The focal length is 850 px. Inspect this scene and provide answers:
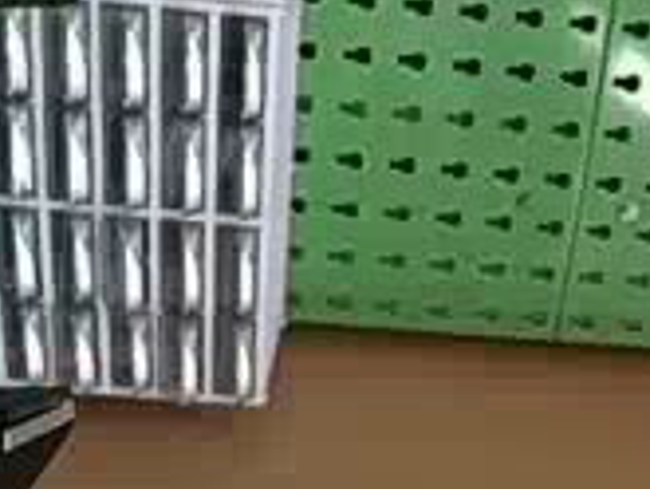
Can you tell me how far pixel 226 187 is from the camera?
703 millimetres

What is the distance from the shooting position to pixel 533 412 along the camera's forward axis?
2.746 ft

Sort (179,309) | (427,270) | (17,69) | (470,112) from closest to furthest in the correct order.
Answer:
(17,69)
(179,309)
(470,112)
(427,270)

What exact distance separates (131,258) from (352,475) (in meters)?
0.263

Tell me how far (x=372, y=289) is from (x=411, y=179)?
12.9 centimetres

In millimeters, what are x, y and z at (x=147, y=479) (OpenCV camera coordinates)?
(-144, 195, 746)

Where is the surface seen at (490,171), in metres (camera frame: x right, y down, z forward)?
(0.165, -0.073, 0.834)

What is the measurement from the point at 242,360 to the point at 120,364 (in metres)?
0.104

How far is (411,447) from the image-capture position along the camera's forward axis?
0.787 m

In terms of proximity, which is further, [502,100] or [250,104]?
[502,100]

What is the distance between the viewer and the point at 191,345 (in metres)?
0.757

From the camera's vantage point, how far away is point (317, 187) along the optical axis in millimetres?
857

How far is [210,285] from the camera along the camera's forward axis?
72.8 centimetres

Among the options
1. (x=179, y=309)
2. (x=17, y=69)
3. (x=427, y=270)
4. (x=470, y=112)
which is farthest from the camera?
(x=427, y=270)

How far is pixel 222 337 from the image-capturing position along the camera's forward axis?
75.8cm

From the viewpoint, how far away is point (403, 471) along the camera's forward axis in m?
0.757

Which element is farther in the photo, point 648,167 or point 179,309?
point 648,167

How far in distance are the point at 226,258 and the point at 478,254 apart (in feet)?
0.913

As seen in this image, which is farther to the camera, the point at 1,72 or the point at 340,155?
the point at 340,155

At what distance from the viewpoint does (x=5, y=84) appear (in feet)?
2.220

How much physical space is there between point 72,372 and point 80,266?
0.103 m

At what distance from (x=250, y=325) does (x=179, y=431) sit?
0.430 feet

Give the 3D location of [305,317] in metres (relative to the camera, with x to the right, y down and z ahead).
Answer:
(-0.018, 0.076, 0.919)
